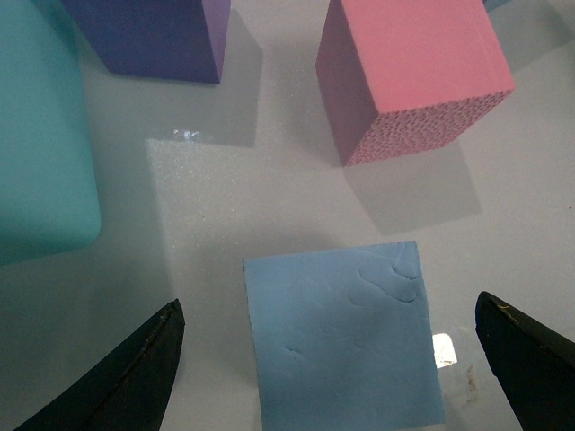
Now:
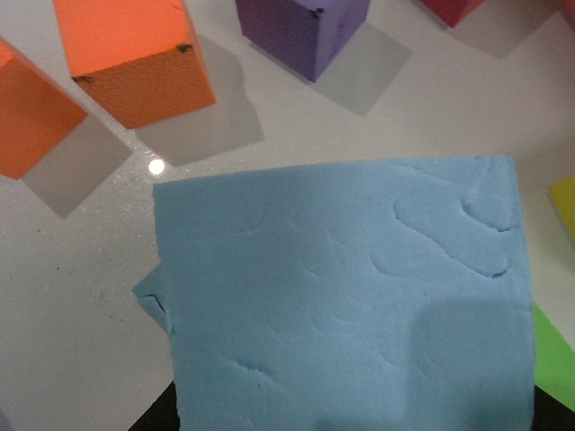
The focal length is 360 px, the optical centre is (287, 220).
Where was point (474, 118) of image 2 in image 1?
out of view
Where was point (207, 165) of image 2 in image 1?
out of view
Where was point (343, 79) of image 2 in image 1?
out of view
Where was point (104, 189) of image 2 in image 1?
out of view
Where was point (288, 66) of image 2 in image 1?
out of view
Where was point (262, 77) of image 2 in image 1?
out of view
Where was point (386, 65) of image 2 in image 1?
out of view
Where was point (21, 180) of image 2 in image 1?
out of view
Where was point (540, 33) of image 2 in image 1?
out of view
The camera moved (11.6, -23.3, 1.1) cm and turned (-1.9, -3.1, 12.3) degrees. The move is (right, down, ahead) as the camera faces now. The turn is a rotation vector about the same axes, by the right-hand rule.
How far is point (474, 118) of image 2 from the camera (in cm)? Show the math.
Same point in image 1: out of view, so can't triangulate
Estimated depth ≈ 22.7 cm
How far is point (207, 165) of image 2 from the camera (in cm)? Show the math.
Same point in image 1: out of view, so can't triangulate
Estimated depth ≈ 22.3 cm
